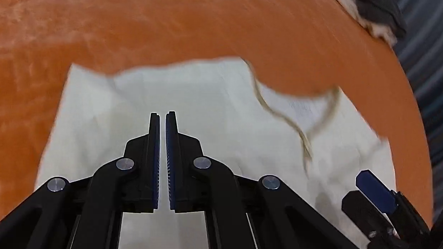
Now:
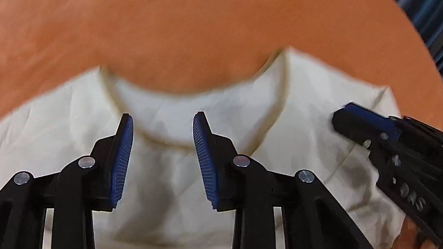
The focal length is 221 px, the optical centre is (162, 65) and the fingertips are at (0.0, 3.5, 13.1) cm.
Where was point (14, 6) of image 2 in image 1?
out of view
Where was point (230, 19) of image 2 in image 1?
[303, 57]
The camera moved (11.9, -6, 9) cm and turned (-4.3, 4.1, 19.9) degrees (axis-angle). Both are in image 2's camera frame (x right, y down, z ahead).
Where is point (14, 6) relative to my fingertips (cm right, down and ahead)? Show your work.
In image 1: out of view, so can't triangulate
Depth by eye ≈ 24.3 cm
Right of the camera ≈ -20.1 cm
Down from the camera ≈ -8.1 cm
Offset = (right, down, depth) − fingertips = (-20.1, -8.1, 24.3) − (0.0, 3.5, 13.1) = (-20.1, -11.6, 11.2) cm
Would closing now pinch that exact spot? no
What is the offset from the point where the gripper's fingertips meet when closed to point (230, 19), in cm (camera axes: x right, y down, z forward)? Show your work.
In image 1: (303, 57)
Lens distortion: too large to triangulate
Depth by eye ≈ 25.7 cm
Right of the camera ≈ 8.2 cm
Down from the camera ≈ -5.6 cm
Offset = (right, down, depth) − fingertips = (8.2, -5.6, 25.7) − (0.0, 3.5, 13.1) = (8.2, -9.1, 12.6) cm
Would closing now pinch that exact spot? no
